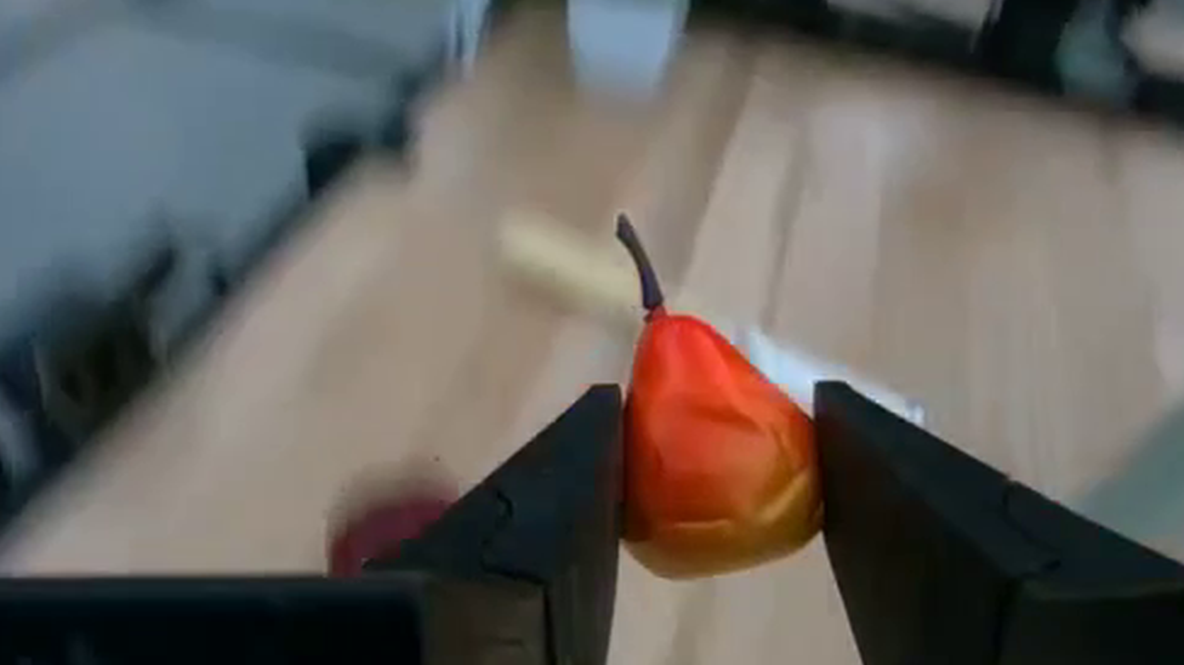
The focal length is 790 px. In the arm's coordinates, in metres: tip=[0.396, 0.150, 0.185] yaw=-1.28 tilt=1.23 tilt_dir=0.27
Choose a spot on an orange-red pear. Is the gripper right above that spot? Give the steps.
Orange-red pear: at (704, 455)
Going straight down, the gripper lands at: (712, 415)
Offset right in the image ≈ -0.002 m
Offset up in the image ≈ -0.012 m
Image right, in the arm's axes = (cos(yaw), sin(yaw)) = (cos(-1.28), sin(-1.28)) = (0.287, -0.958)
Image up, in the arm's axes = (-sin(yaw), cos(yaw)) = (0.958, 0.287)
Move = offset right × image right + offset up × image up = -0.002 × (0.287, -0.958) + (-0.012) × (0.958, 0.287) = (-0.012, -0.002) m
Target = tip + move = (0.396, 0.150) + (-0.012, -0.002) = (0.384, 0.148) m
Length of the move = √((-0.012)² + (-0.002)²) = 0.012 m
Lined up (within 0.02 m)? 0.012 < 0.02, so yes
